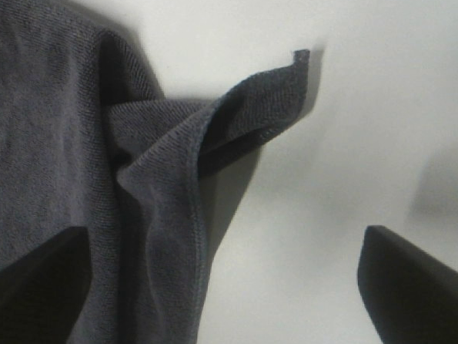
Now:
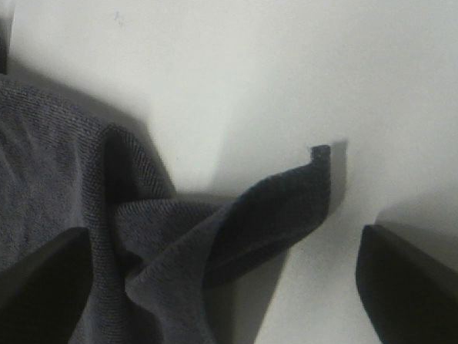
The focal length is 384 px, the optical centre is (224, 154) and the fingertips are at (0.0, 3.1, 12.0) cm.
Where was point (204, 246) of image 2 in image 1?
[201, 128]
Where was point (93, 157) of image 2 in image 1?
[89, 57]
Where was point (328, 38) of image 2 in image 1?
out of view
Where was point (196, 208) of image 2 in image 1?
[188, 106]
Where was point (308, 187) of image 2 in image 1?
[289, 85]
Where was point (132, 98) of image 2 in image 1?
[123, 7]
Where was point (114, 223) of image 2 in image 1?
[107, 121]
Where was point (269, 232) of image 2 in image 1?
[254, 120]
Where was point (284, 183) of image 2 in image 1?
[270, 80]
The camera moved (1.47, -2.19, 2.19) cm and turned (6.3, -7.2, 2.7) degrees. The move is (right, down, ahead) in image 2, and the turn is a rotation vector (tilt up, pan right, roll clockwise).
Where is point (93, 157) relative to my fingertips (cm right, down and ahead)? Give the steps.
Match in image 1: (89, 57)
Lens distortion: small
Corrected for the turn = (89, 57) rotated by (-6.3, 7.2, -2.7) degrees = (140, 108)
Parallax in y = 108 - 157 = -49 px
Pixels from centre = 108 - 154 = -46 px
Depth = (focal length * move down - pixels from centre * move ahead) / parallax = (384 * (-2.19) - (-46) * 2.19) / (-49) = (-840.96 - (-100.74)) / (-49) = -740.22 / (-49) = 15.1 cm
Right of the camera = (x - centre x) * depth / focal length = (93 - 224) * 15.1 / 384 = -5.2 cm
Down from the camera = (y - centre y) * depth / focal length = (157 - 154) * 15.1 / 384 = 0.1 cm
Offset = (right, down, depth) - fingertips = (-5.2, 0.1, 15.1) - (0.0, 3.1, 12.0) = (-5.2, -3.0, 3.1) cm
Would closing now pinch that exact spot? no
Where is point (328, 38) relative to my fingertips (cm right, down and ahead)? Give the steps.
Match in image 1: out of view, so can't triangulate
Estimated depth ≈ 11.9 cm
Right of the camera = (x - centre x) * depth / focal length = (328 - 224) * 11.9 / 384 = 3.2 cm
Down from the camera = (y - centre y) * depth / focal length = (38 - 154) * 11.9 / 384 = -3.6 cm
Offset = (right, down, depth) - fingertips = (3.2, -3.6, 11.9) - (0.0, 3.1, 12.0) = (3.2, -6.7, -0.1) cm
Would closing now pinch that exact spot? no
